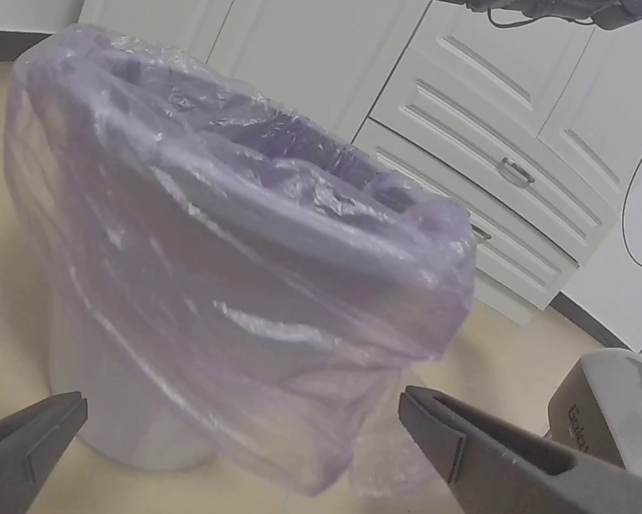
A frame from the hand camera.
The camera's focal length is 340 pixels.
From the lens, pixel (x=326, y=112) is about 76.3cm away.
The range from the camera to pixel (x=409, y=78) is 71.7cm.
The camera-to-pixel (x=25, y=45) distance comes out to 64.8cm.
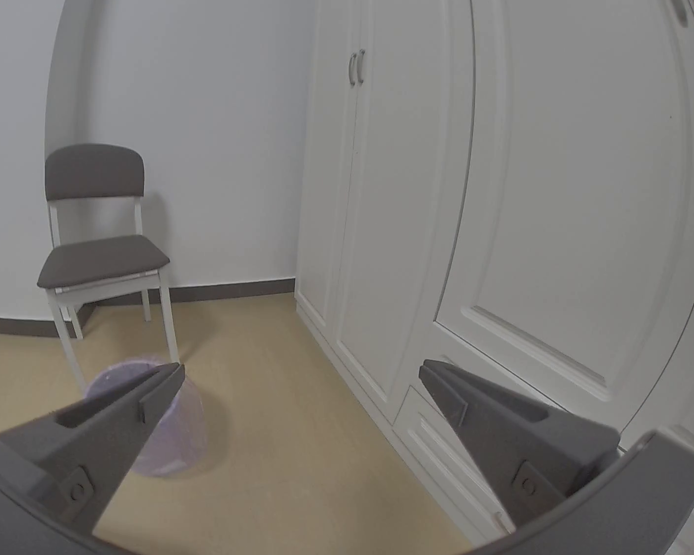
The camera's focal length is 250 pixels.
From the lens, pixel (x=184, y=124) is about 84.6cm away.
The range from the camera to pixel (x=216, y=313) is 115.6cm.
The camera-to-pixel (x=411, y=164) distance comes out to 53.4cm.
